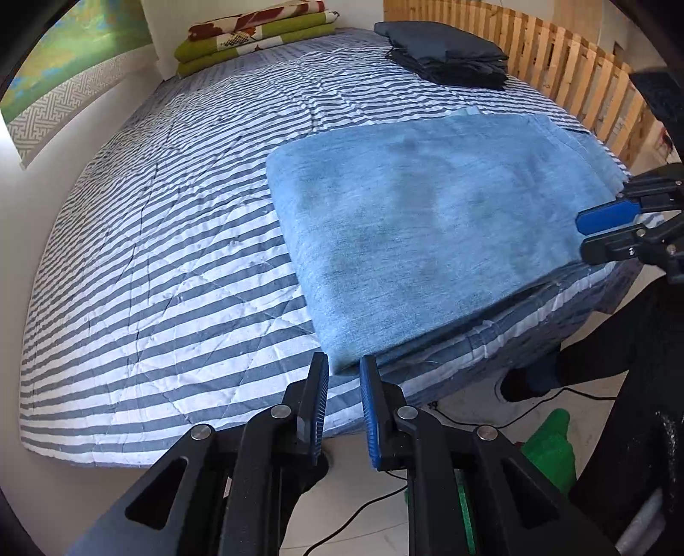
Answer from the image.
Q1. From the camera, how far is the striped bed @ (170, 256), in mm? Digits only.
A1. 237

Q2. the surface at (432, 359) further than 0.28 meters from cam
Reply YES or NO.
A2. NO

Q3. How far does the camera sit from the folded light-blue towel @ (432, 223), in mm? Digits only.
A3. 180

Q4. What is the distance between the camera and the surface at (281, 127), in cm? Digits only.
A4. 33.5

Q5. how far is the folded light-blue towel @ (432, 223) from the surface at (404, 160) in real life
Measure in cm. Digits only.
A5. 8.1

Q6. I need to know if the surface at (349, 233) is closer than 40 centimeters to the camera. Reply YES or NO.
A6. YES

